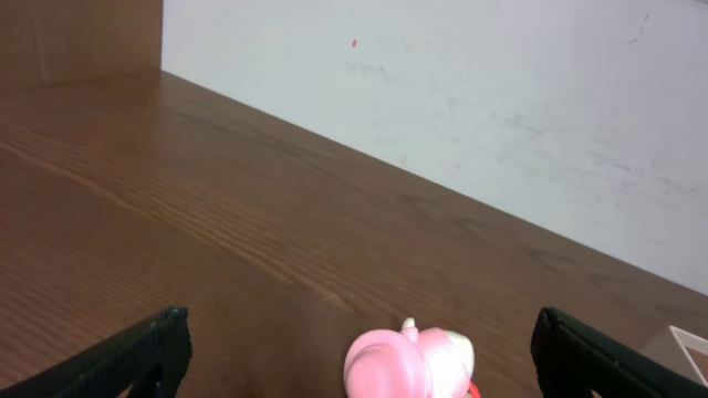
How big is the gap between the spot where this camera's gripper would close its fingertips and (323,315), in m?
0.236

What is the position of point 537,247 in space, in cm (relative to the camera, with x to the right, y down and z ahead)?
(27.5, 7.2, 54.4)

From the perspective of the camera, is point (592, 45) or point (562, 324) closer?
point (562, 324)

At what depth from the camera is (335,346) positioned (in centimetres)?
29.5

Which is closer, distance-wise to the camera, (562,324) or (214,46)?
(562,324)

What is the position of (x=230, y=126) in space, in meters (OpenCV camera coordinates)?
(-0.203, -0.118, 0.580)

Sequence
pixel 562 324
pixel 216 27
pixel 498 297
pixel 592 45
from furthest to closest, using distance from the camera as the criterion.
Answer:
1. pixel 216 27
2. pixel 592 45
3. pixel 498 297
4. pixel 562 324

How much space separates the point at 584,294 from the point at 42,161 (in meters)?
0.665

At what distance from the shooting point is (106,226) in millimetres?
330

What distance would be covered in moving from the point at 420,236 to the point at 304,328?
0.737 ft

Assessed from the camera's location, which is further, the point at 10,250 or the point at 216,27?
the point at 216,27

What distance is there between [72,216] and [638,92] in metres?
0.690

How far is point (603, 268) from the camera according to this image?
21.65 inches

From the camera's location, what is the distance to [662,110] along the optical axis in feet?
1.607

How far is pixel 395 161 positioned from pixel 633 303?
40.5 centimetres

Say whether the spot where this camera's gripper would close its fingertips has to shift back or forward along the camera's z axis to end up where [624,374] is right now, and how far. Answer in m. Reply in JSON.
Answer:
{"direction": "back", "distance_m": 0.033}

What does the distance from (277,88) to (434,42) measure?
0.284 metres

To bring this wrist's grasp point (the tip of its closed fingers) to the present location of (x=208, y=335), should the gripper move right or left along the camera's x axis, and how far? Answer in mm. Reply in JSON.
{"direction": "left", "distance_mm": 111}

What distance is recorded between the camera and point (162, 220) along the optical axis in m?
0.357

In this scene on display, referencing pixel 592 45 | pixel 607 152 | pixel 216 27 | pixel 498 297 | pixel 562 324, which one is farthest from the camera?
pixel 216 27

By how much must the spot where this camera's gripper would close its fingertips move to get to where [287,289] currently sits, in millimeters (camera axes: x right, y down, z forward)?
(-63, 49, 237)

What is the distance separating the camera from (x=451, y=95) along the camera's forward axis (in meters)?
0.563

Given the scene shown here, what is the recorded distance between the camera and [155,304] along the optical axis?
0.278 meters

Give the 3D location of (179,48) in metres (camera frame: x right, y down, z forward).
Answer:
(-0.332, -0.285, 0.670)

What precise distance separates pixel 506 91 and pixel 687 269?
0.411m

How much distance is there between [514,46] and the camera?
511mm

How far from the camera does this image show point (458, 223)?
534mm
